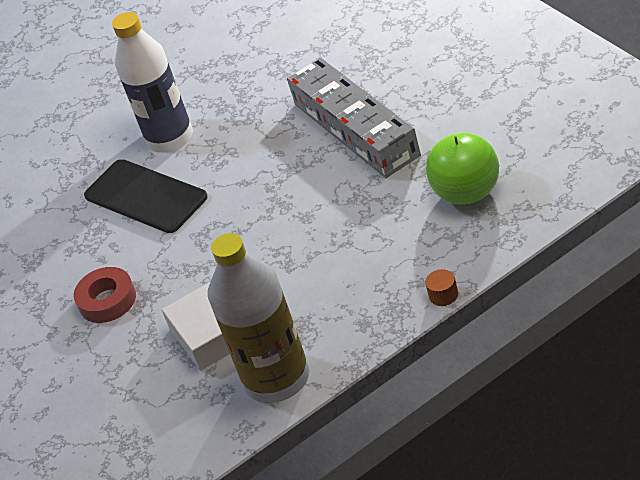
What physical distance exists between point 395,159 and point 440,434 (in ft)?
2.024

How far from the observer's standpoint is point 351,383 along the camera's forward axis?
167.9 cm

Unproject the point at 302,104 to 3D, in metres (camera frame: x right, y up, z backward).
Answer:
(-0.020, 0.156, -1.973)

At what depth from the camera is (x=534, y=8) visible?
6.640 feet

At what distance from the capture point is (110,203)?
1.936m

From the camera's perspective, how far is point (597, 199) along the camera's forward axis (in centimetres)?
177.9

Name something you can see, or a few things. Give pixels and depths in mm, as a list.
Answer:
- phone [146, 195]: 1932 mm
- box [354, 117]: 1893 mm

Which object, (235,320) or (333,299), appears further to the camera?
(333,299)

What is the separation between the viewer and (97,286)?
1.841 meters

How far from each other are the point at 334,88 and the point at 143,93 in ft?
0.707

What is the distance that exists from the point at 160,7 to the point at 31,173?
314mm

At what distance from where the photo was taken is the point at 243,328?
5.271 feet

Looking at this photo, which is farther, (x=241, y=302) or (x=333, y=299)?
(x=333, y=299)

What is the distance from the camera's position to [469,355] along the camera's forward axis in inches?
114.38

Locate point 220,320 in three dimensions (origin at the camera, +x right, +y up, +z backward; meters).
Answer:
(-0.094, -0.076, -1.614)

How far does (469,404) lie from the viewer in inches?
51.11

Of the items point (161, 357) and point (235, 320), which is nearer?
point (235, 320)

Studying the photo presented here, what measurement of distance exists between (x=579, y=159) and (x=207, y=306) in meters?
0.428
